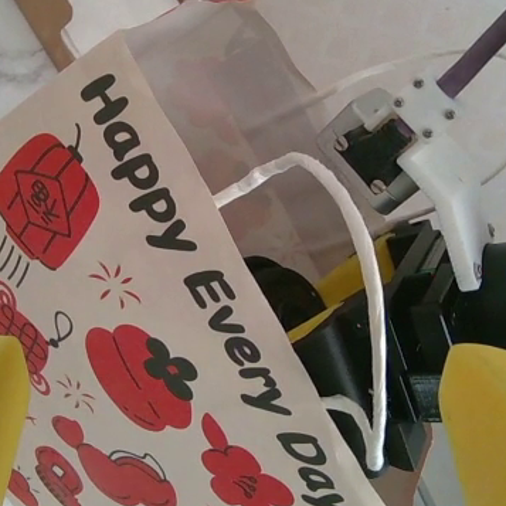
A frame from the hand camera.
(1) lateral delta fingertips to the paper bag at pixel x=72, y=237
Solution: left by 6.5 centimeters
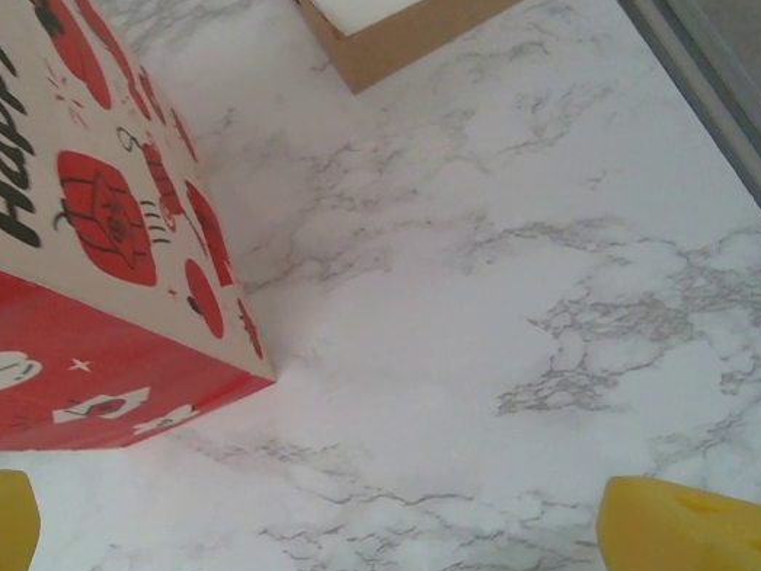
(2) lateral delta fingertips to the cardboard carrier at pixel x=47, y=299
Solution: left by 6.4 centimeters
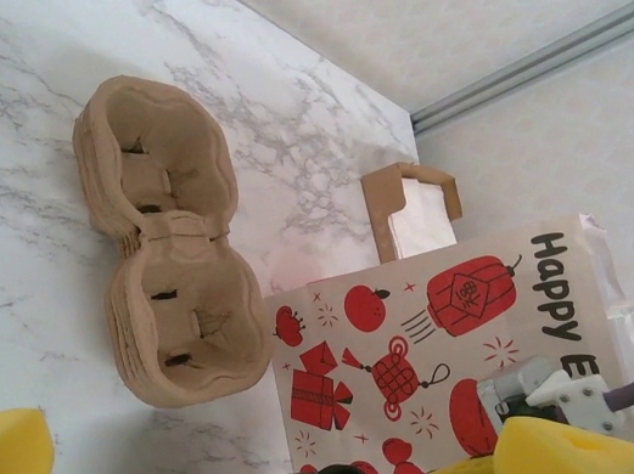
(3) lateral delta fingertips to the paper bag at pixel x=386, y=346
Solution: right by 8.4 centimeters
